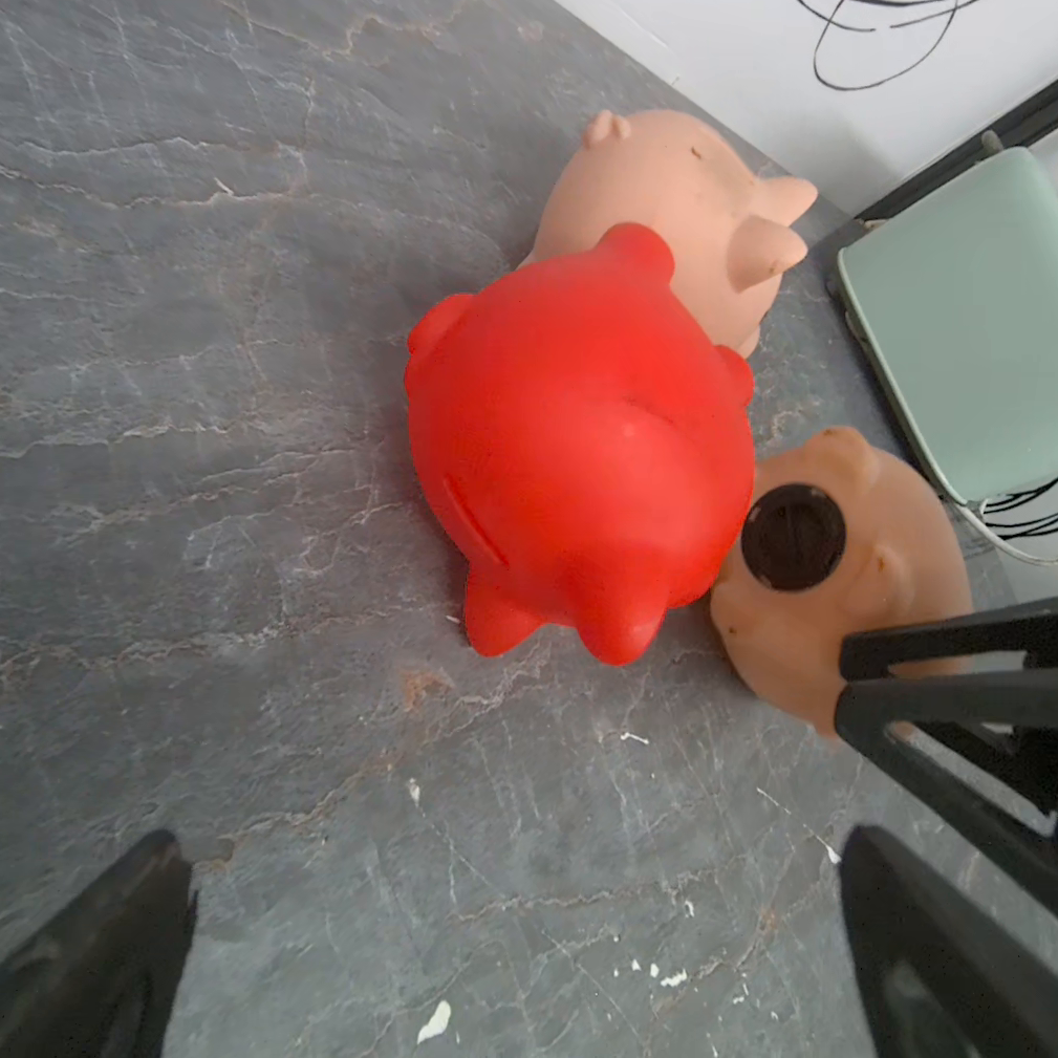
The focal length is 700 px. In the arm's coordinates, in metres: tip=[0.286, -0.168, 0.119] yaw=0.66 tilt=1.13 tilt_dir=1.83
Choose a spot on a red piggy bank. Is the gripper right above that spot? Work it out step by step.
Red piggy bank: pixel (577, 424)
Going straight down, the gripper lands at: (211, 848)
Gap right in the image ≈ 0.050 m
Gap up in the image ≈ 0.094 m
Image right, in the arm's axes = (cos(yaw), sin(yaw)) = (cos(0.66), sin(0.66)) = (0.790, 0.613)
Image up, in the arm's axes = (-sin(yaw), cos(yaw)) = (-0.613, 0.790)
Move = gap right × image right + gap up × image up = 0.050 × (0.790, 0.613) + 0.094 × (-0.613, 0.790) = (-0.018, 0.105) m
Goal = tip + move = (0.286, -0.168) + (-0.018, 0.105) = (0.268, -0.063) m
Distance to move = √((-0.018)² + 0.105²) = 0.107 m
Lined up (within 0.02 m)? 0.107 ≥ 0.02, so no
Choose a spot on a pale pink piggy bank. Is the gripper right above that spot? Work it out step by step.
Pale pink piggy bank: pixel (654, 171)
Going straight down, the gripper lands at: (211, 848)
Gap right in the image ≈ 0.103 m
Gap up in the image ≈ 0.226 m
Image right, in the arm's axes = (cos(yaw), sin(yaw)) = (cos(0.66), sin(0.66)) = (0.790, 0.613)
Image up, in the arm's axes = (-sin(yaw), cos(yaw)) = (-0.613, 0.790)
Move = gap right × image right + gap up × image up = 0.103 × (0.790, 0.613) + 0.226 × (-0.613, 0.790) = (-0.057, 0.242) m
Goal = tip + move = (0.286, -0.168) + (-0.057, 0.242) = (0.229, 0.074) m
Distance to move = √((-0.057)² + 0.242²) = 0.249 m
Lined up (within 0.02 m)? 0.249 ≥ 0.02, so no
